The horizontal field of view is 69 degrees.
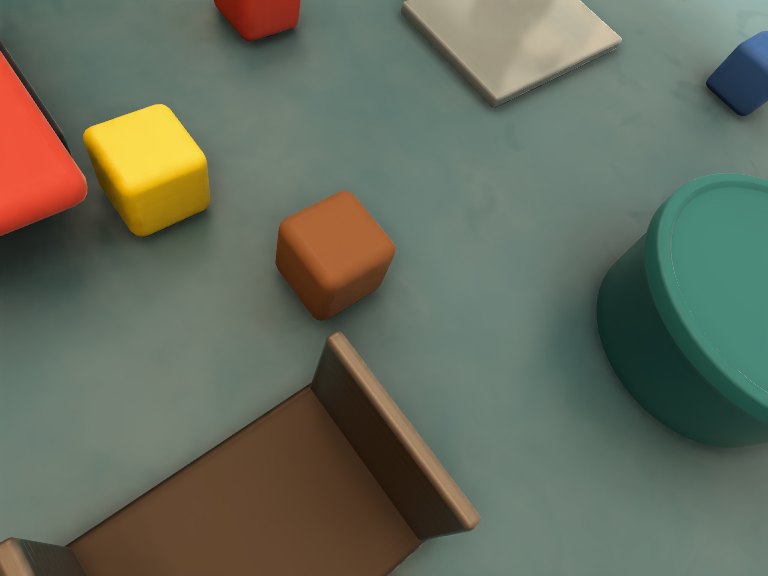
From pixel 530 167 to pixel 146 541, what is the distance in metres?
0.242

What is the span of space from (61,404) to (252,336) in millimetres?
69

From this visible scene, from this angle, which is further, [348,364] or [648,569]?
[648,569]

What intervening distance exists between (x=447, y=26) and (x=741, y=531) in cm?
28.9

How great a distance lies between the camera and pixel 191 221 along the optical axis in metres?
0.235

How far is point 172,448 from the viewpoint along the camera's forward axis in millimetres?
193

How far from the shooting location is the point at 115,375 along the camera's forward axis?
200 mm

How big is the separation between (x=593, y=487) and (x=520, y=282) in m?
0.093

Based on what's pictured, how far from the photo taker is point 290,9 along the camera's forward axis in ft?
0.942

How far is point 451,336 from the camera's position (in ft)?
0.780

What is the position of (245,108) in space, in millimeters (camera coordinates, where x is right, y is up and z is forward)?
(-68, 88, 270)

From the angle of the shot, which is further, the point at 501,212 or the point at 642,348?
the point at 501,212

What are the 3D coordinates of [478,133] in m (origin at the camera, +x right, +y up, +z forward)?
(0.051, 0.083, 0.298)

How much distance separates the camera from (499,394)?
0.230m

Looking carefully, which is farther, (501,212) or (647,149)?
(647,149)

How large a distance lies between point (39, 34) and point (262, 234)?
0.490ft

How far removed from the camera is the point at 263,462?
0.192 meters

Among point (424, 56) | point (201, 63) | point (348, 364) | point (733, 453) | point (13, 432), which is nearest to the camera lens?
point (348, 364)

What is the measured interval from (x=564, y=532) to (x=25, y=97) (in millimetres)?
252

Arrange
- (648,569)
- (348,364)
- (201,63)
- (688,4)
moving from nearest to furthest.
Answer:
(348,364) < (648,569) < (201,63) < (688,4)

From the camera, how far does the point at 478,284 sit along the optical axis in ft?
0.830

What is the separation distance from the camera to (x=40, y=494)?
17.8 cm

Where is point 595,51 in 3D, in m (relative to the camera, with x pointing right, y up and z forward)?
(0.131, 0.146, 0.342)
